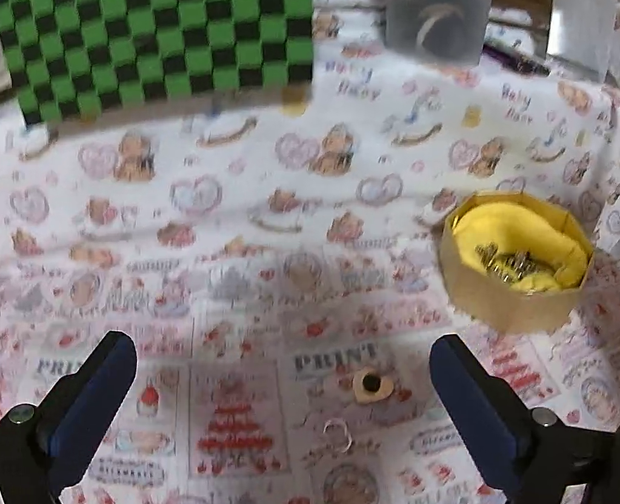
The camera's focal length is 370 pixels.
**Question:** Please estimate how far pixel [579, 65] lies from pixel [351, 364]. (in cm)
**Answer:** Straight line: 36.4 centimeters.

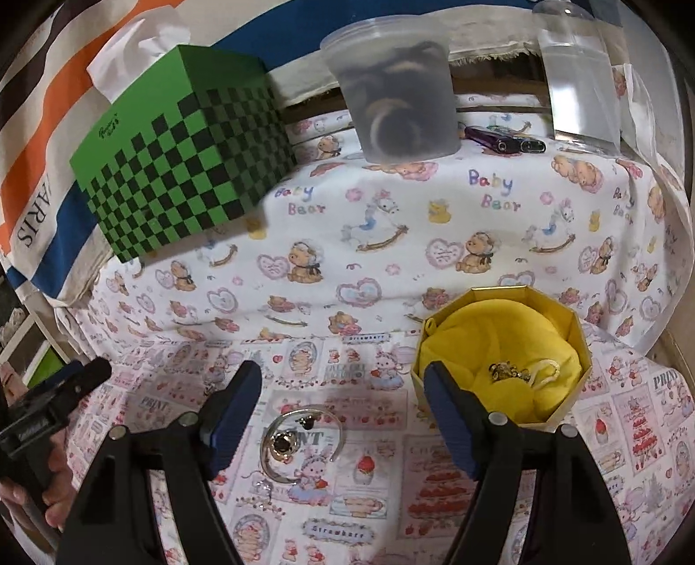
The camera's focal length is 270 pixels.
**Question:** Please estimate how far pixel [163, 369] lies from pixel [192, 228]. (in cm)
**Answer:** Straight line: 21.1 centimeters.

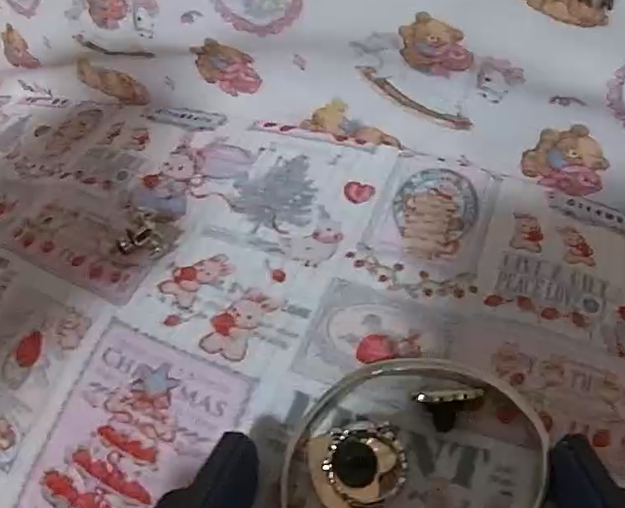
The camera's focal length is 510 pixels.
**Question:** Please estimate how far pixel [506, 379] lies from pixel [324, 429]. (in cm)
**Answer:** Straight line: 5.0 centimeters.

